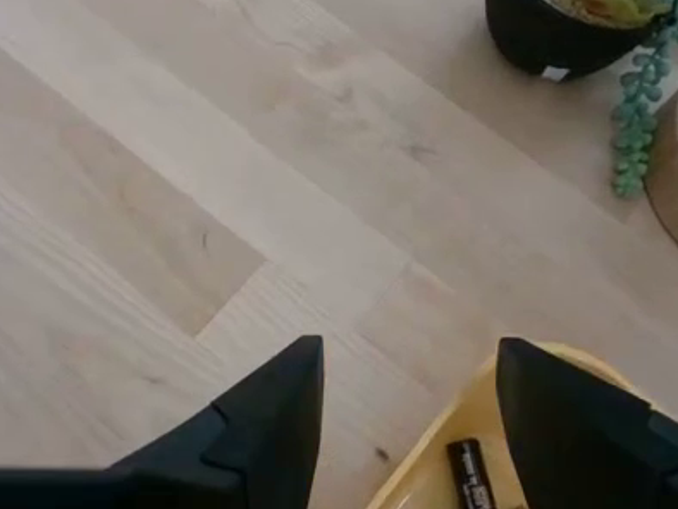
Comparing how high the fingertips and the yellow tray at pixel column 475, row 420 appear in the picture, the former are higher.
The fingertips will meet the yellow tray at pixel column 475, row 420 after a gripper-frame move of 3.8 cm right, 9.0 cm down and 9.9 cm forward.
